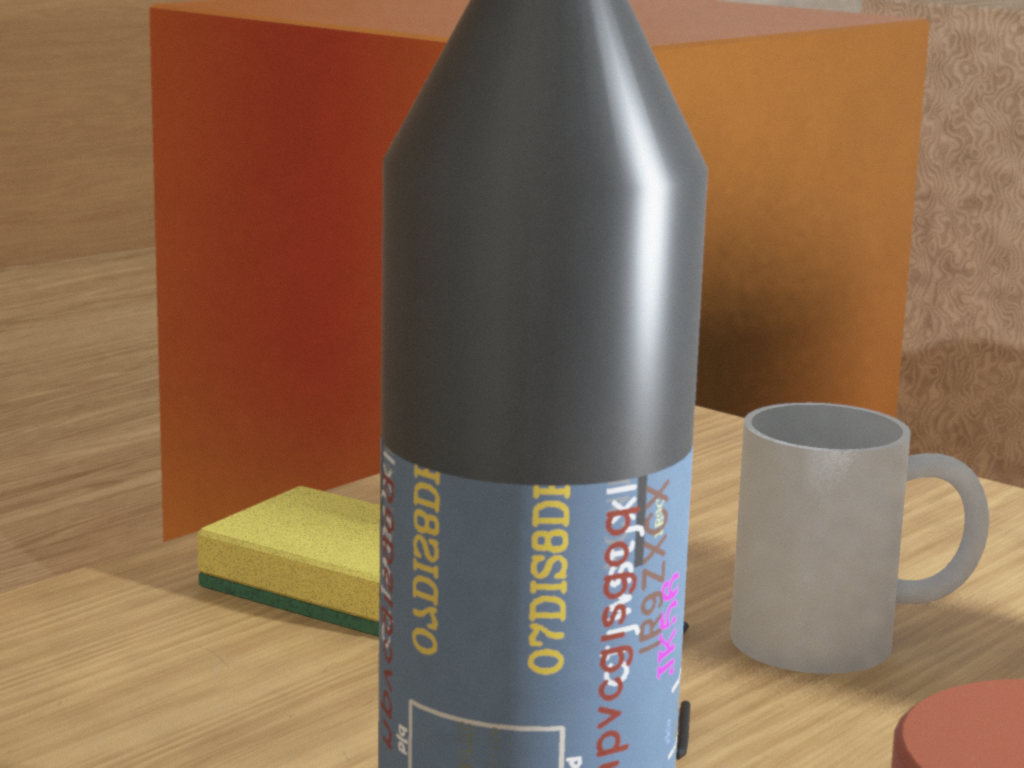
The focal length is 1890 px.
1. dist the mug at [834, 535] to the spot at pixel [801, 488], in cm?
Best guess: 2.3 cm.
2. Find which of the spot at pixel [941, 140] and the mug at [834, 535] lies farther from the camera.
the spot at pixel [941, 140]
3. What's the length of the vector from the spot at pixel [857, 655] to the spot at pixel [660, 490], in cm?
Looks like 27.9 cm.
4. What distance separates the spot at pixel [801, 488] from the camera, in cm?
Approximately 73.8 cm.
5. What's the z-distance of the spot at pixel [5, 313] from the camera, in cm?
About 377.5 cm.
